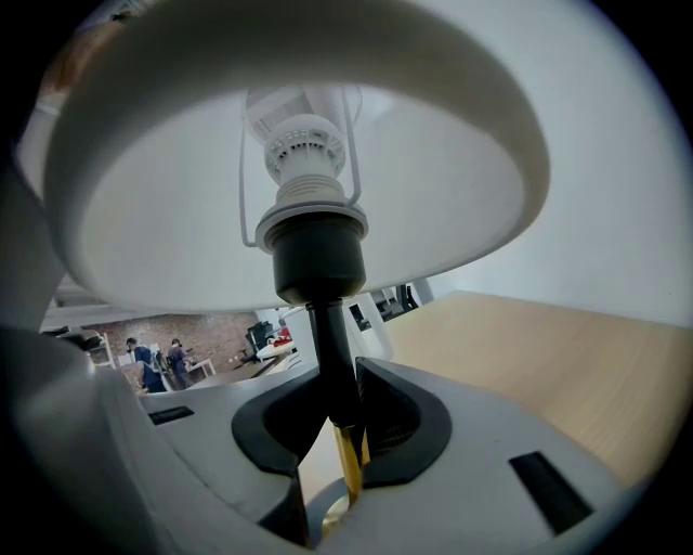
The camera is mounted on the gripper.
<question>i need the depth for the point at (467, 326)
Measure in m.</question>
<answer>Depth: 0.492 metres.</answer>
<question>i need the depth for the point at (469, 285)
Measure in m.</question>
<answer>Depth: 0.671 metres.</answer>
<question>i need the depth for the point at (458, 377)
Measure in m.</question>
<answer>Depth: 0.303 metres.</answer>
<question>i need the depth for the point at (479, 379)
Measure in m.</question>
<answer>Depth: 0.259 metres.</answer>
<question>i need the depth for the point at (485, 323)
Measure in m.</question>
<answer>Depth: 0.442 metres.</answer>
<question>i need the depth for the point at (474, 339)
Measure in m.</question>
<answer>Depth: 0.399 metres.</answer>
